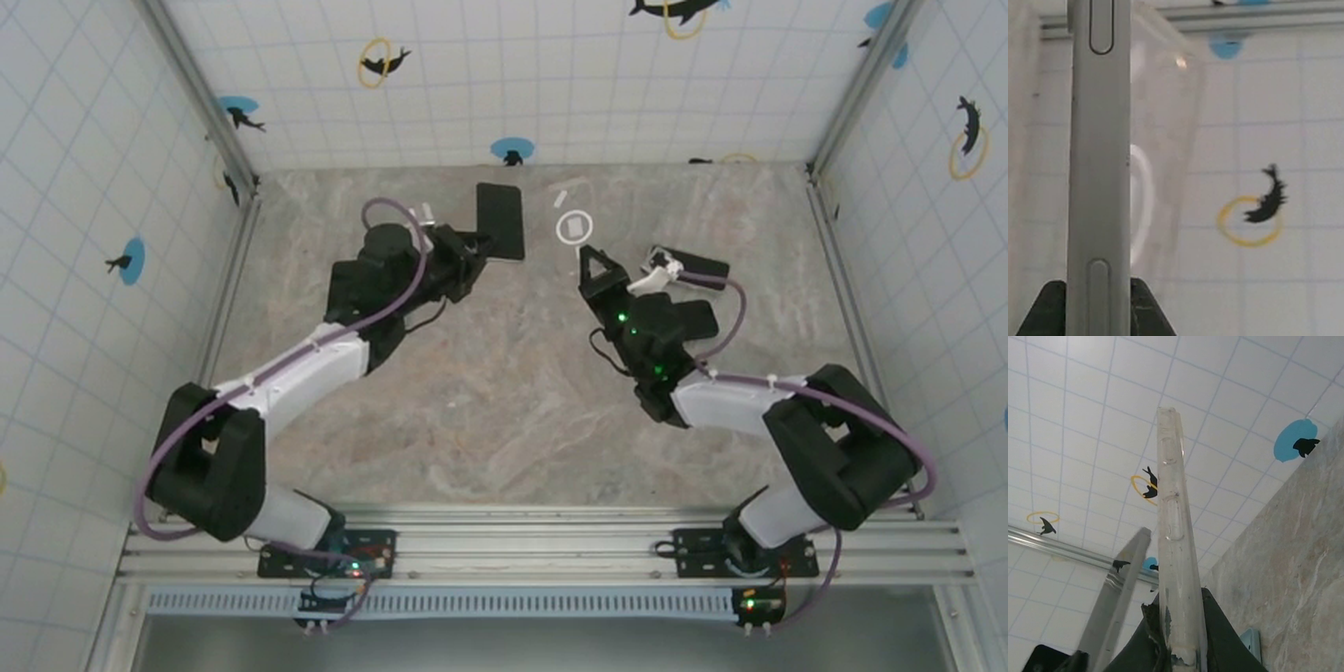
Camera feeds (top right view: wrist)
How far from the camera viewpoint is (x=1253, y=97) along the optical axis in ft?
2.621

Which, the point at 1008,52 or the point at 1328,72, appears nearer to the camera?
the point at 1008,52

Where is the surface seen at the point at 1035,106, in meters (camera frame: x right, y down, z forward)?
(-0.215, -0.094, 0.824)

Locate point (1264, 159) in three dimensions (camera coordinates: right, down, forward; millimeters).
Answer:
(118, -13, 781)

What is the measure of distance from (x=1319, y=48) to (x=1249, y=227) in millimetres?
271

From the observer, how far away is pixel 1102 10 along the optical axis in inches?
3.02

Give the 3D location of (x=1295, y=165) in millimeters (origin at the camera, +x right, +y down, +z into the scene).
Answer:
(157, -5, 776)

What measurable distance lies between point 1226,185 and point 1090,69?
708mm

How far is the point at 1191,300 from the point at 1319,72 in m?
0.358

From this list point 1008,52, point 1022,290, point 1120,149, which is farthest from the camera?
point 1022,290

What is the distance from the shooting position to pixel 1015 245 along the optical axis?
2.261ft

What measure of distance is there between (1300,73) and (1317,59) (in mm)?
31

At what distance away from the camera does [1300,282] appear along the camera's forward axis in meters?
0.746

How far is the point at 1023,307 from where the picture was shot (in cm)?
76.1

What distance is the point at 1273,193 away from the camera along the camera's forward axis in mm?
771

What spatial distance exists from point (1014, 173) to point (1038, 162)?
0.415 ft

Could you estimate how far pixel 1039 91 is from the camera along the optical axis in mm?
828

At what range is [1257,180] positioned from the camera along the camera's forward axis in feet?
2.547

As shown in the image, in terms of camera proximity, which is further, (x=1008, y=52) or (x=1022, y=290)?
(x=1022, y=290)

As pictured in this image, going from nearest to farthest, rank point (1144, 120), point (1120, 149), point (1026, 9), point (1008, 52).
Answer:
point (1120, 149) → point (1144, 120) → point (1008, 52) → point (1026, 9)

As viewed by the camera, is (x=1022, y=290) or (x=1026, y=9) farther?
(x=1022, y=290)

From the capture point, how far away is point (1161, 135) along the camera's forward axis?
239mm
